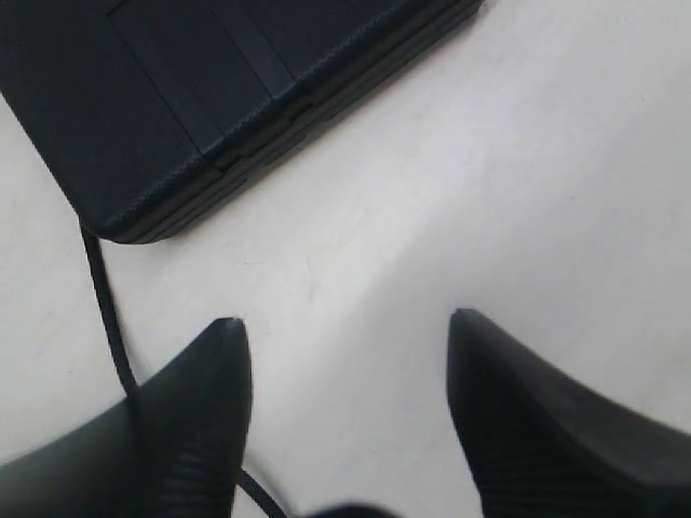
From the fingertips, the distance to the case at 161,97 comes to 0.155 metres.
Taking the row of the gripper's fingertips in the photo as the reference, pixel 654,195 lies above it.
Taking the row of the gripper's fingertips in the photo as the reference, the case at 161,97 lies above it.
